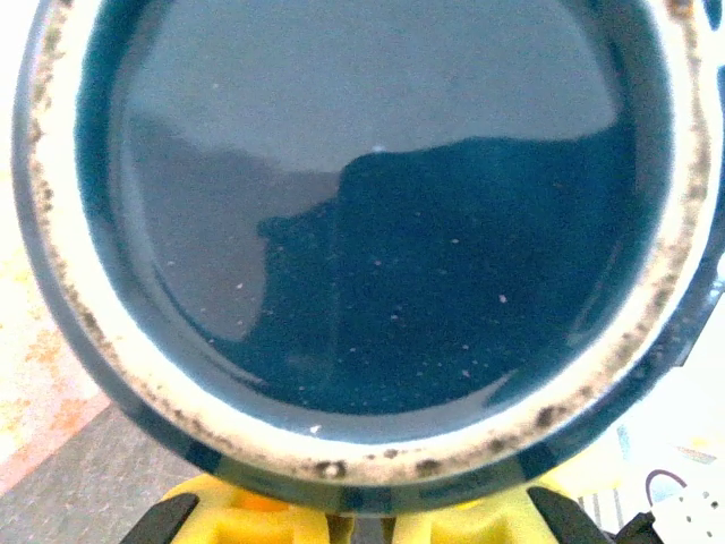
[request] From where the camera sits, does the spot at x=49, y=517 lie nearer than the spot at x=103, y=444?
[reply] yep
[request] Distance of the spot at x=675, y=419 from the lens?
[reply] around 28.4 inches
[request] Which object lies further away from the lens, the spot at x=175, y=477 or the spot at x=704, y=445?
[reply] the spot at x=704, y=445
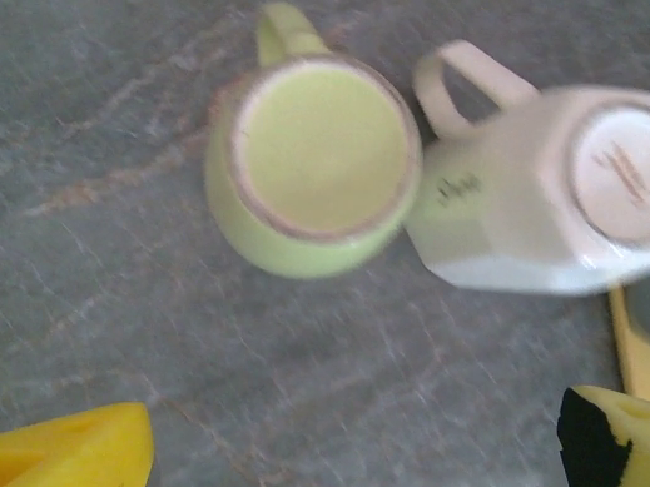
[request] From where the camera sits, does the spot at x=124, y=477 lie nearer than the spot at x=213, y=416?
[reply] yep
[request] Distance of the spot at x=576, y=377 from the lens?
[reply] around 10.4 inches
[request] Which object lies further away from the lens, the spot at x=267, y=157 or the spot at x=208, y=83?
[reply] the spot at x=208, y=83
